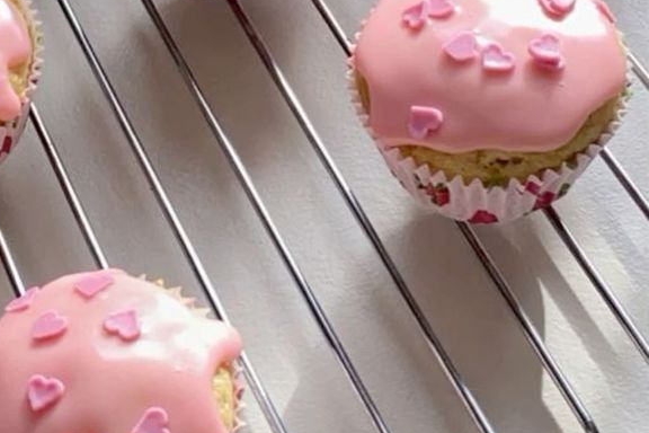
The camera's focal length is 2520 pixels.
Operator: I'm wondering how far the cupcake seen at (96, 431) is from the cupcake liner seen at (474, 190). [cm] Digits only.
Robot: 11.4
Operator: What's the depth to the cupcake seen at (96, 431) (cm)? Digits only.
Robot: 57.2
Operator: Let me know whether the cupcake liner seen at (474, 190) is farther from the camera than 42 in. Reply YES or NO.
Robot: NO
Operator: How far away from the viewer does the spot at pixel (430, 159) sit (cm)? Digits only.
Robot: 62.1
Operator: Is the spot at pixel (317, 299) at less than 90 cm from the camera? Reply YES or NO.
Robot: YES
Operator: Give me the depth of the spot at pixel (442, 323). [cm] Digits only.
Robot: 63.0
